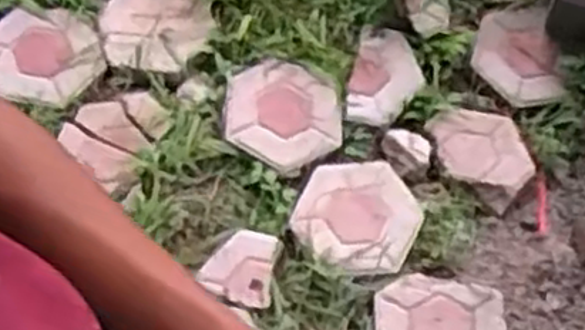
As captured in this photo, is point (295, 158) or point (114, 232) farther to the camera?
point (295, 158)

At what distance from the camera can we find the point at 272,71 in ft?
5.477

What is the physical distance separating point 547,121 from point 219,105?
572 millimetres

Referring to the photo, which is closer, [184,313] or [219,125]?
[184,313]

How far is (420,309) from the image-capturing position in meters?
1.491

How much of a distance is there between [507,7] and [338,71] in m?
0.363

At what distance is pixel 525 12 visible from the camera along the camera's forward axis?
1781 mm

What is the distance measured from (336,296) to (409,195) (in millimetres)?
219

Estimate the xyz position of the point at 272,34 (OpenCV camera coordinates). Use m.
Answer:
(-0.035, -0.230, 1.688)

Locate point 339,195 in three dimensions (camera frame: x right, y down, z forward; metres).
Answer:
(0.078, 0.051, 1.586)

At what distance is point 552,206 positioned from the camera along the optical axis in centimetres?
164.2

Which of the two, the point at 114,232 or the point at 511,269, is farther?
the point at 511,269

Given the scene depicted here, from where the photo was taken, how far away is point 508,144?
65.40 inches

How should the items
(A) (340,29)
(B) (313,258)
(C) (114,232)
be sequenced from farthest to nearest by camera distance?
(A) (340,29), (B) (313,258), (C) (114,232)

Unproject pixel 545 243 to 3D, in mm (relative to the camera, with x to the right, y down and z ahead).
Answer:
(423, 132, 1600)

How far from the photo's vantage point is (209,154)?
5.360 feet

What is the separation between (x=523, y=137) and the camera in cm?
168.5

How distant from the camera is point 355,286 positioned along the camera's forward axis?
1.513 meters

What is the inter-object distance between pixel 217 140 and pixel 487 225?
0.480m

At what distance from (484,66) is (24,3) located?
0.825m

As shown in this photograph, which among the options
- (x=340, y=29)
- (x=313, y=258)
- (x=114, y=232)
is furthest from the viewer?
(x=340, y=29)

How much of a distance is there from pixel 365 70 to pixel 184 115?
12.88 inches

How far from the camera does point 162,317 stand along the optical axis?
0.523 metres
